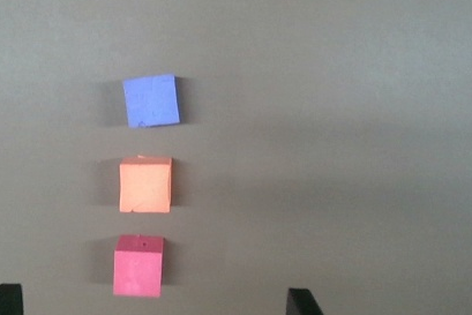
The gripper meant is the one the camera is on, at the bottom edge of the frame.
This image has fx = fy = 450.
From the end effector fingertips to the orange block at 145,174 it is 383 mm.
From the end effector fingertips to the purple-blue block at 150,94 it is 394 mm.
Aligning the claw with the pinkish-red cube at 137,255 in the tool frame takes 48 mm to the left and 112 mm down.
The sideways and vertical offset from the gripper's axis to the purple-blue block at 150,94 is 30 mm to the left and 90 mm up.
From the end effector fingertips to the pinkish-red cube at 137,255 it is 409 mm.
